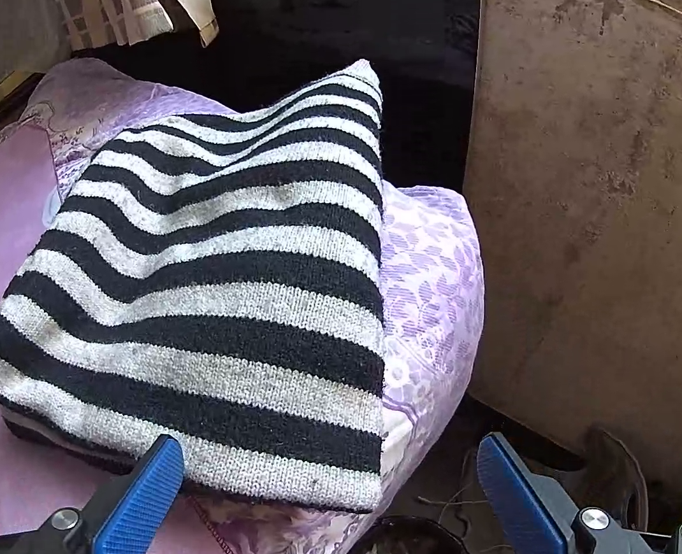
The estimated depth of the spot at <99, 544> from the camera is 54 mm.
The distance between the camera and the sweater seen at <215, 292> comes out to 139 mm.
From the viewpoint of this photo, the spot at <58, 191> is 327 mm away.
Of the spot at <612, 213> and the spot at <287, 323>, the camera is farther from the spot at <612, 213>.
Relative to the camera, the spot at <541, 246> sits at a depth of 461 mm.
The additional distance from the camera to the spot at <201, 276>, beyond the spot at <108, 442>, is 32 mm.
